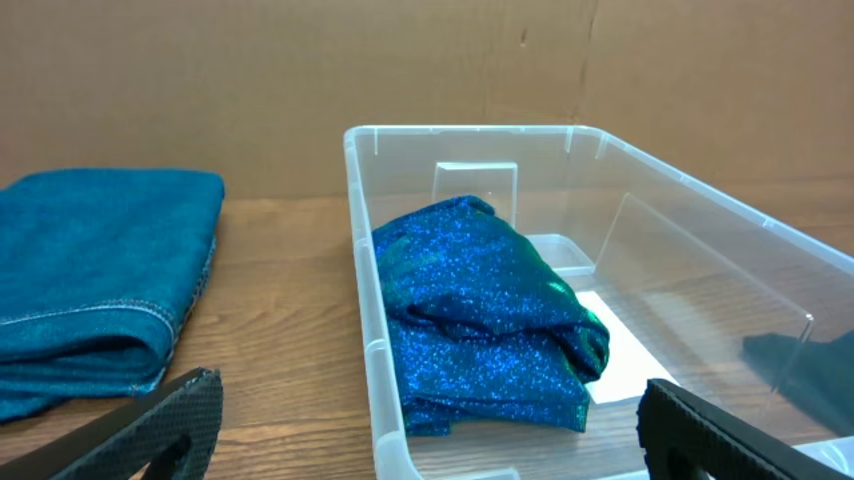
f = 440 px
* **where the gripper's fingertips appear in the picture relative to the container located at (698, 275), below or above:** below
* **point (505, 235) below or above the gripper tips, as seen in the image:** above
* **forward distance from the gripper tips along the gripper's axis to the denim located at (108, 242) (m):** 0.259
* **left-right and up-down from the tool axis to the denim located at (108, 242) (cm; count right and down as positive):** -27.5, 9.0
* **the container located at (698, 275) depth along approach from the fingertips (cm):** 22.9
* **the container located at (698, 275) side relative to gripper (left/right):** right
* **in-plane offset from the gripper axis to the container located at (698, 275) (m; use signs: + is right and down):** 0.217, 0.105
